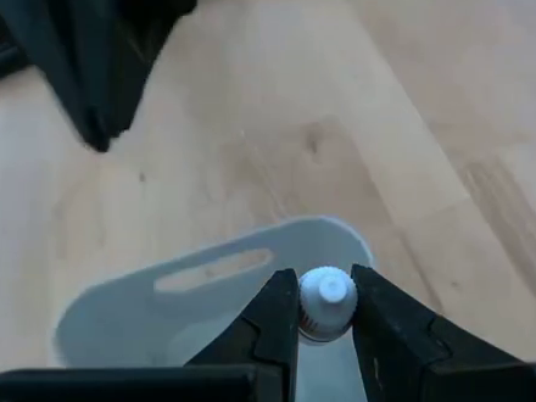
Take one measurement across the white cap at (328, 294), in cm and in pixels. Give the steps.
Real size ≈ 1.8 cm
Opposite edges: (328, 267), (328, 340)
Size in pixels = 340 - 267 = 73 px
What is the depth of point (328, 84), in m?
0.278
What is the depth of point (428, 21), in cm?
27.8
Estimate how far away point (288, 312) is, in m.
0.077
